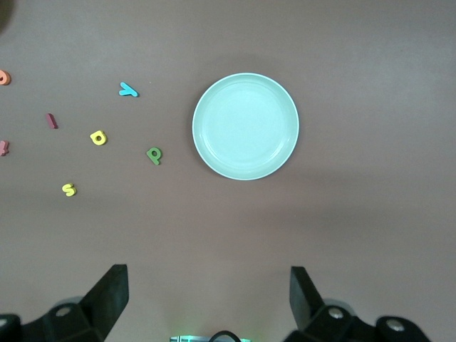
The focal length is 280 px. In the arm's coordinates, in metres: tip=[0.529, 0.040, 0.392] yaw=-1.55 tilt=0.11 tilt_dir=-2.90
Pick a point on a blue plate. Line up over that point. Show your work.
Blue plate: at (246, 120)
Going straight down, the gripper lands at: (217, 158)
Offset right in the picture ~ 0.057 m
Offset up in the picture ~ 0.073 m
Picture right, in the arm's axes = (cos(yaw), sin(yaw)) = (cos(-1.55), sin(-1.55)) = (0.021, -1.000)
Picture up, in the arm's axes = (-sin(yaw), cos(yaw)) = (1.000, 0.021)
Move = offset right * picture right + offset up * picture up = 0.057 * (0.021, -1.000) + 0.073 * (1.000, 0.021) = (0.074, -0.055) m
Target = tip + move = (0.529, 0.040) + (0.074, -0.055) = (0.603, -0.015) m
Distance to move = sqrt(0.074**2 + (-0.055)**2) = 0.092 m
Lined up before the move (within 0.02 m)? 0.092 >= 0.02, so no
